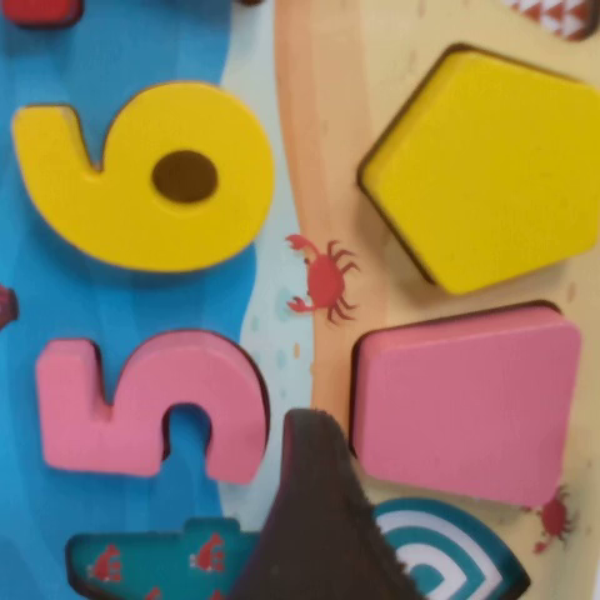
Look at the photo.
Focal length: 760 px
> Judging by the image, how wide do you think the trapezoid @ (461, 403) is?
Approximately 1.4 inches
